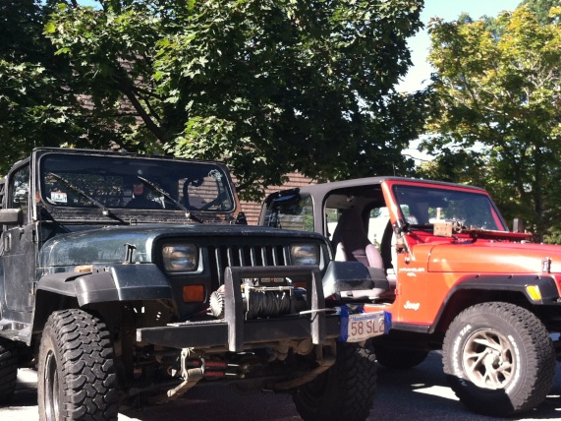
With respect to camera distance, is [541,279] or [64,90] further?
[64,90]

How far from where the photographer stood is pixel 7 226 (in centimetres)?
612

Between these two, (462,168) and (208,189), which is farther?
(462,168)

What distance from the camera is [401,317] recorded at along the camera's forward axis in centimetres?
745

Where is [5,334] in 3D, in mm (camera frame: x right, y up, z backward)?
(-2112, -955, -6018)

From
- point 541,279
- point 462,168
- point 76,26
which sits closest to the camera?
point 541,279

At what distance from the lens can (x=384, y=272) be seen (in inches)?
314

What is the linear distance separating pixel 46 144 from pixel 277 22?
3.24 meters

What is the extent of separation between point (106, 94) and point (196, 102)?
5.42 feet

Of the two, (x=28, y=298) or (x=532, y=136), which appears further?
(x=532, y=136)

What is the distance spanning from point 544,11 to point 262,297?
3820 centimetres

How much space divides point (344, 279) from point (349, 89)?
605 cm

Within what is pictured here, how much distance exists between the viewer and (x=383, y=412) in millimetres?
6552

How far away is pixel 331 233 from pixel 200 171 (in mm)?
2133

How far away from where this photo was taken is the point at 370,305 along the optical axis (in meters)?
7.61

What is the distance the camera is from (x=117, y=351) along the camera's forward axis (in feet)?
16.5

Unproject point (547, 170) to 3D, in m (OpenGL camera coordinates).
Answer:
(5.55, 0.83, -16.25)

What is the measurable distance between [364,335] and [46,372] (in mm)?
2030

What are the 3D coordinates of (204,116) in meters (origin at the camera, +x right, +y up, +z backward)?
(-0.92, 1.13, -9.57)

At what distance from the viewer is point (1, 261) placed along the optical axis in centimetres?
677

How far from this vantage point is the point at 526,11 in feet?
56.0

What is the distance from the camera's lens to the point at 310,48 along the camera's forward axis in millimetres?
10713

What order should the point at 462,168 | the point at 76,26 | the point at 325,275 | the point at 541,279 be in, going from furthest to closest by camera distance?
the point at 462,168 → the point at 76,26 → the point at 541,279 → the point at 325,275
